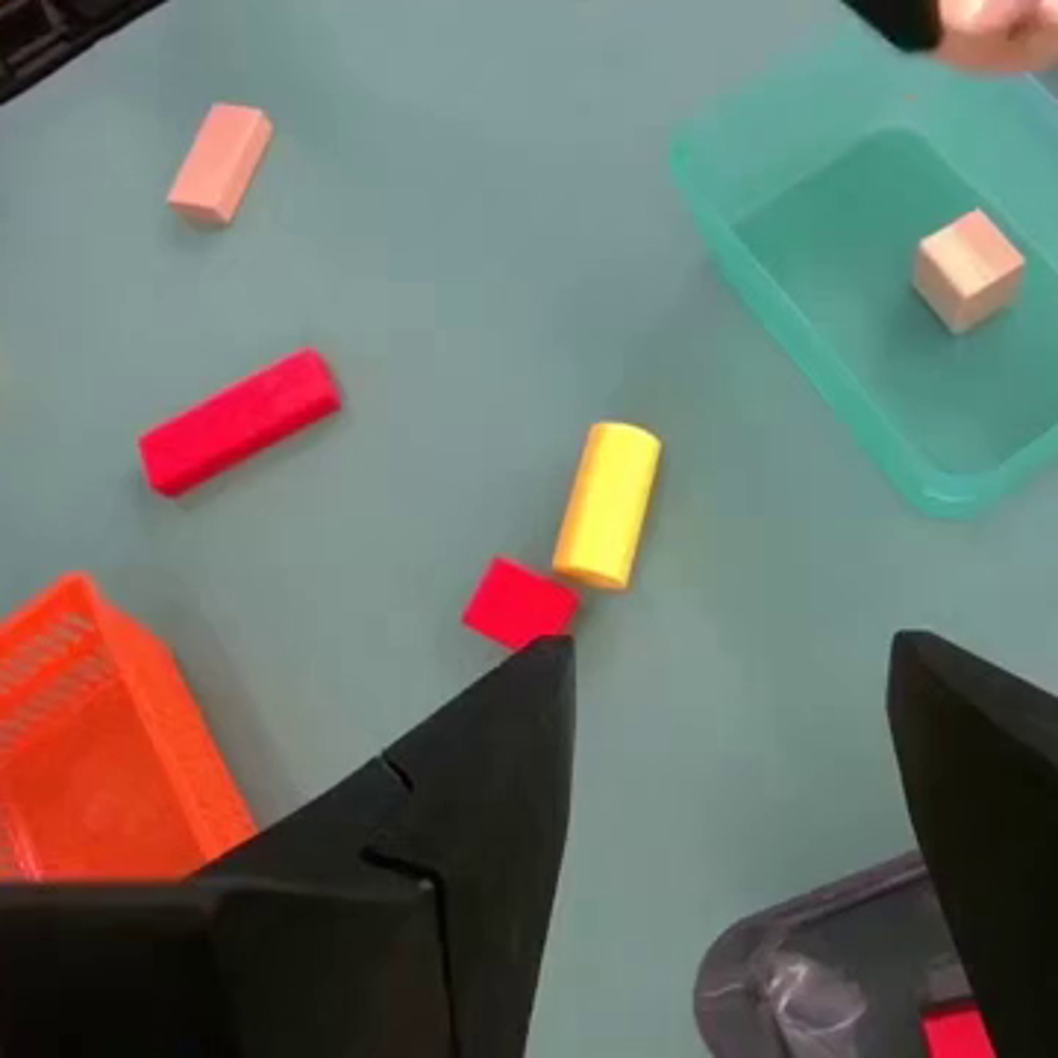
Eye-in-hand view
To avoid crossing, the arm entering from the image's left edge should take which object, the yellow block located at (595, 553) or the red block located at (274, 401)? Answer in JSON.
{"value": "the red block"}

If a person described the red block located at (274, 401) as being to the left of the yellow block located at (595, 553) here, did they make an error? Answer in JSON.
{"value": "no"}

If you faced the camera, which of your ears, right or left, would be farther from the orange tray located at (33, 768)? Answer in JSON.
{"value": "left"}

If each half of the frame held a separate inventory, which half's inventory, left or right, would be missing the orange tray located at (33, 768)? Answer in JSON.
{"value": "right"}

